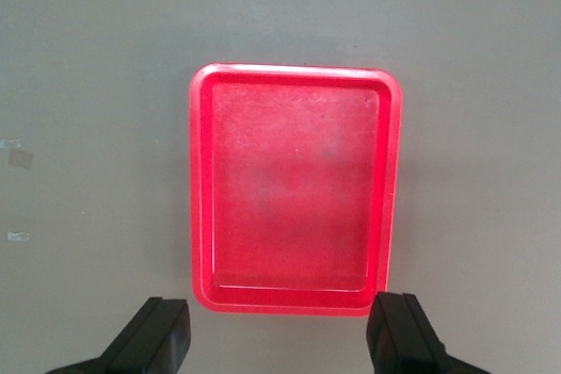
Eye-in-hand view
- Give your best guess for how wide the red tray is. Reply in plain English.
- roughly 26.2 cm
